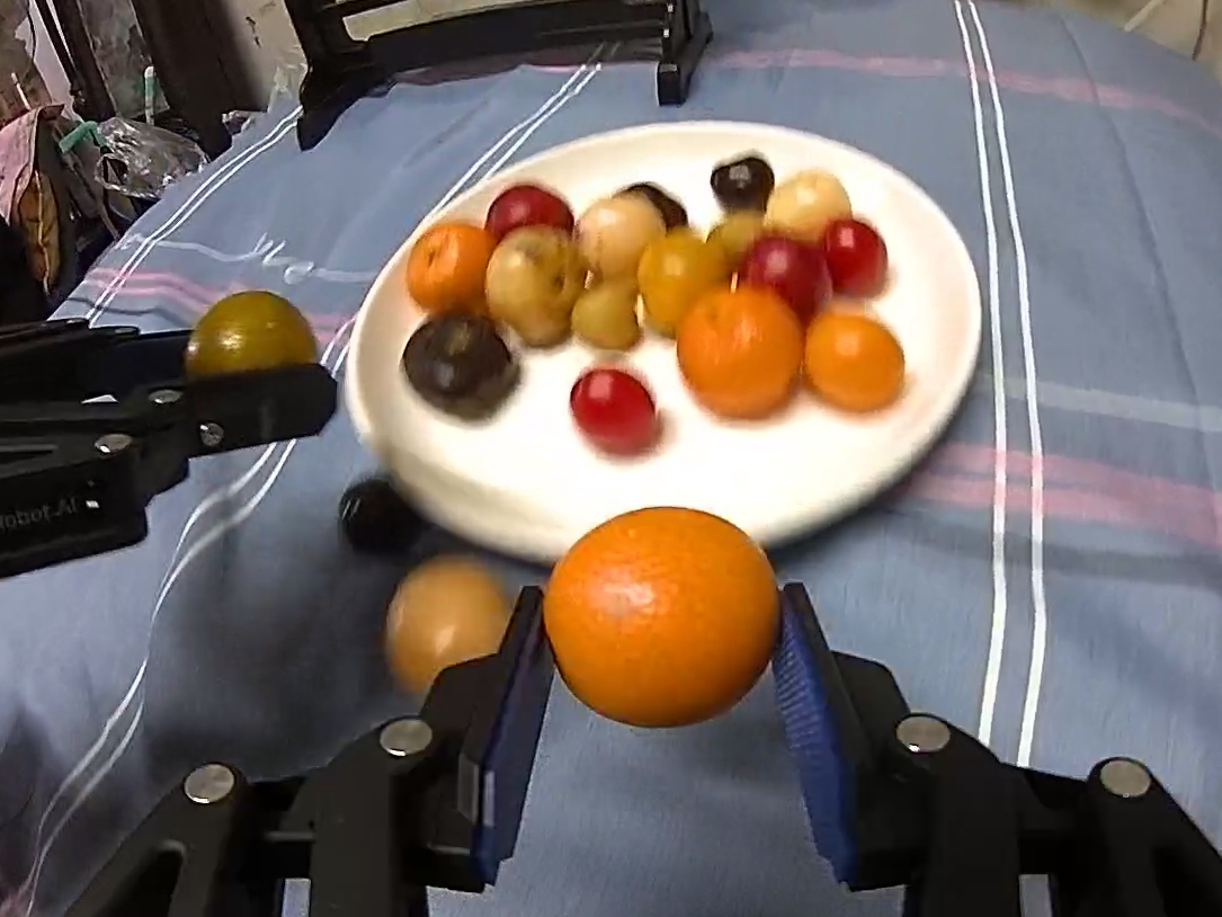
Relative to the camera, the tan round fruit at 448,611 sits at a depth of 0.196 m.
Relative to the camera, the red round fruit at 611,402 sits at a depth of 0.232 m.
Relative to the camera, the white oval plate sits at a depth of 0.249 m.
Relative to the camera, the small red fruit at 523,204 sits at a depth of 0.300 m.
